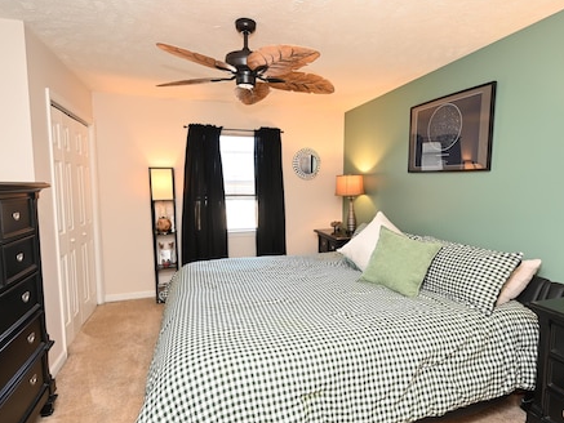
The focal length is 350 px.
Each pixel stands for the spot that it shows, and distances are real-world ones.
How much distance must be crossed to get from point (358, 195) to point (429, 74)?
5.32ft

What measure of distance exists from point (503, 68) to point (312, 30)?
1.36m

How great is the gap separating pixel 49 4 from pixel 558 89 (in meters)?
3.02

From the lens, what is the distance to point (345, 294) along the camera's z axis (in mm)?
2238

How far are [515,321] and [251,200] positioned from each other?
331 centimetres

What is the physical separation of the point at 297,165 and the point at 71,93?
8.36 feet

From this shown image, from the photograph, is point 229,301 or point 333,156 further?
point 333,156

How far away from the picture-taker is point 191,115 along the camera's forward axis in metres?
4.29

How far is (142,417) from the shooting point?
1.36m

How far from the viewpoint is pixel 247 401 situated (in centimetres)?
143

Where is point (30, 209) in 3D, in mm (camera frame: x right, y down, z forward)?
(-1414, -11, 2082)

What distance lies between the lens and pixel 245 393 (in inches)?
56.3

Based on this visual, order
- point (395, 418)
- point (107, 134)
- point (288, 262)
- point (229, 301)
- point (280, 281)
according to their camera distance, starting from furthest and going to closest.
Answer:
point (107, 134) → point (288, 262) → point (280, 281) → point (229, 301) → point (395, 418)

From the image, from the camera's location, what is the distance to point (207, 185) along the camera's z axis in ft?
14.2

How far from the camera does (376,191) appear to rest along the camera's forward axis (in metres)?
4.04

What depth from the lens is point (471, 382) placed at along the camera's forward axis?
5.75 ft

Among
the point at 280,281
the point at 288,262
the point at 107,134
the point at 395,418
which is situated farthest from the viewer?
the point at 107,134

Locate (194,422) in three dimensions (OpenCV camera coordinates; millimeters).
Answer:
(-332, 811, 1366)

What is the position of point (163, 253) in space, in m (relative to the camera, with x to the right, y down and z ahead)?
(-1.42, 0.51, 4.34)

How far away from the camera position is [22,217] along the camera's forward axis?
6.48 ft

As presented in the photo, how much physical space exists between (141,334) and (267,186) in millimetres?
2194

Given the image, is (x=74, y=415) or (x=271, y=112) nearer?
(x=74, y=415)

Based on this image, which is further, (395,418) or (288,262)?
(288,262)
